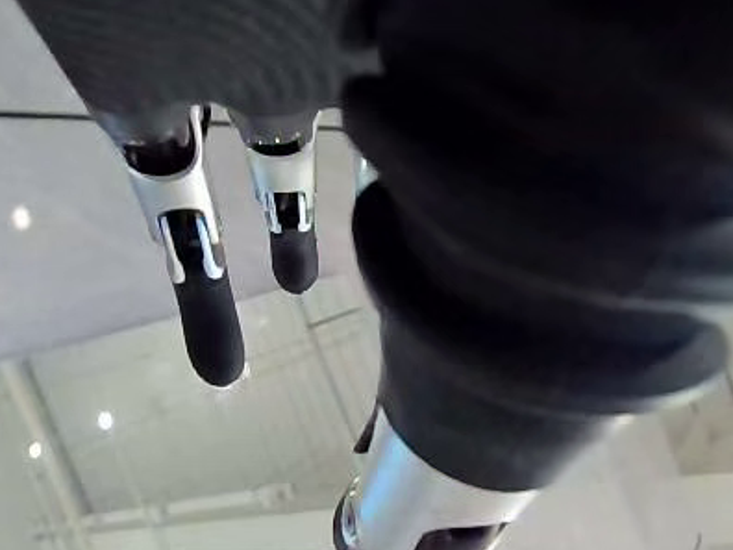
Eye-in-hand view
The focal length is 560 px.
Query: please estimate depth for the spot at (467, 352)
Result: ~0.066 m
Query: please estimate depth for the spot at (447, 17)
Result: ~0.067 m
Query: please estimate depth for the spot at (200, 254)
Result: ~0.166 m
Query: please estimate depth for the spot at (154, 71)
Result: ~0.088 m
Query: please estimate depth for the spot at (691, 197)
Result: ~0.061 m
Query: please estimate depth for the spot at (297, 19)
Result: ~0.078 m
